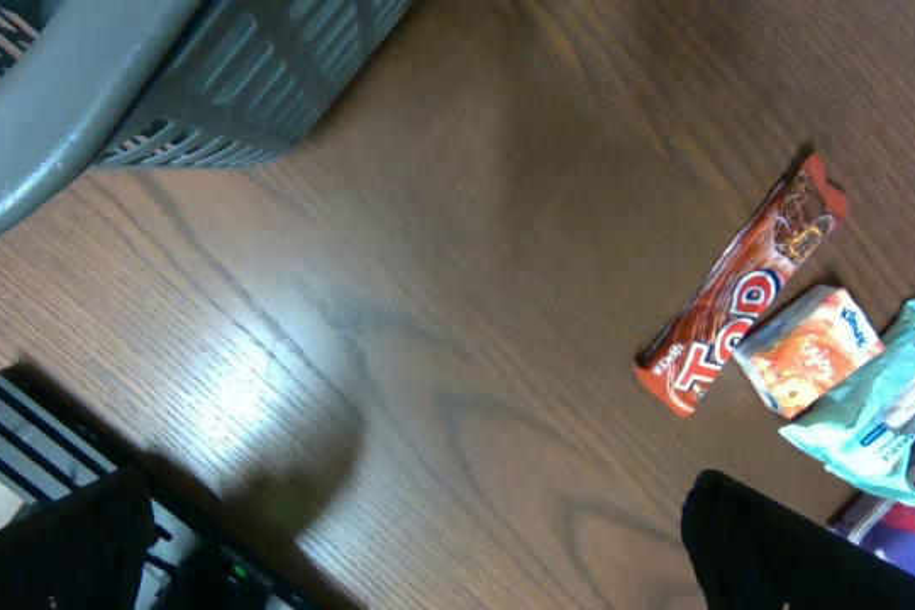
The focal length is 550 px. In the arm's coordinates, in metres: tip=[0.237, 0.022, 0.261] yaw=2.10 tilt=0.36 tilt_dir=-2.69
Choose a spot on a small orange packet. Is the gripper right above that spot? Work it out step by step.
Small orange packet: at (815, 341)
Spot straight below the gripper: (403, 316)
Gap right in the picture ≈ 0.252 m
Gap up in the picture ≈ -0.009 m
Picture right, in the arm's axes = (cos(yaw), sin(yaw)) = (cos(2.10), sin(2.10)) = (-0.505, 0.863)
Picture up, in the arm's axes = (-sin(yaw), cos(yaw)) = (-0.863, -0.505)
Move = gap right × picture right + gap up × picture up = 0.252 × (-0.505, 0.863) + (-0.009) × (-0.863, -0.505) = (-0.119, 0.222) m
New position = tip + move = (0.237, 0.022) + (-0.119, 0.222) = (0.118, 0.244) m
Length of the move = √((-0.119)² + 0.222²) = 0.252 m
Lined up (within 0.02 m)? 0.252 ≥ 0.02, so no
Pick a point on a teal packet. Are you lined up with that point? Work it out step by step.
Teal packet: at (876, 426)
Spot straight below the gripper: (403, 316)
Gap right in the picture ≈ 0.289 m
Gap up in the picture ≈ -0.060 m
Picture right, in the arm's axes = (cos(yaw), sin(yaw)) = (cos(2.10), sin(2.10)) = (-0.505, 0.863)
Picture up, in the arm's axes = (-sin(yaw), cos(yaw)) = (-0.863, -0.505)
Move = gap right × picture right + gap up × picture up = 0.289 × (-0.505, 0.863) + (-0.060) × (-0.863, -0.505) = (-0.094, 0.280) m
New position = tip + move = (0.237, 0.022) + (-0.094, 0.280) = (0.143, 0.302) m
Length of the move = √((-0.094)² + 0.280²) = 0.295 m
Lined up (within 0.02 m)? 0.295 ≥ 0.02, so no
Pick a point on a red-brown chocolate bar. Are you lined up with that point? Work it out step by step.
Red-brown chocolate bar: at (802, 212)
Spot straight below the gripper: (403, 316)
Gap right in the picture ≈ 0.245 m
Gap up in the picture ≈ 0.070 m
Picture right, in the arm's axes = (cos(yaw), sin(yaw)) = (cos(2.10), sin(2.10)) = (-0.505, 0.863)
Picture up, in the arm's axes = (-sin(yaw), cos(yaw)) = (-0.863, -0.505)
Move = gap right × picture right + gap up × picture up = 0.245 × (-0.505, 0.863) + 0.070 × (-0.863, -0.505) = (-0.184, 0.176) m
New position = tip + move = (0.237, 0.022) + (-0.184, 0.176) = (0.053, 0.198) m
Length of the move = √((-0.184)² + 0.176²) = 0.255 m
Lined up (within 0.02 m)? 0.255 ≥ 0.02, so no
